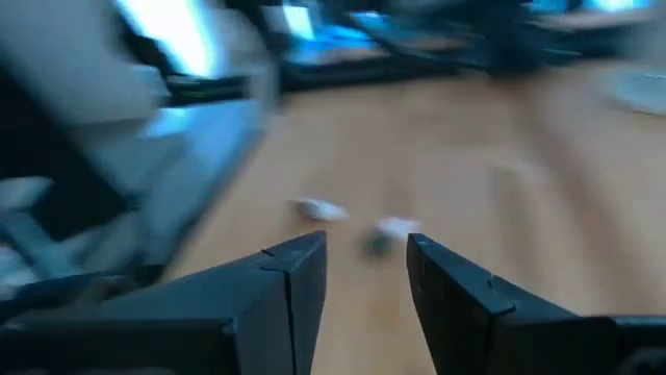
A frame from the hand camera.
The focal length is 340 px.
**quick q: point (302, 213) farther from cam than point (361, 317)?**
yes

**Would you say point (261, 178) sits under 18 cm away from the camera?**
no

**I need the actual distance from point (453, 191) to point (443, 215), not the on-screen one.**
3.4 cm

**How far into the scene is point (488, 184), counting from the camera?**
33.7 cm

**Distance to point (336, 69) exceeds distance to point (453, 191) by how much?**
24.6 cm

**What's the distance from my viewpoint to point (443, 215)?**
32.1 cm

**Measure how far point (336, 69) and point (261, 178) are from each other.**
26.7 cm

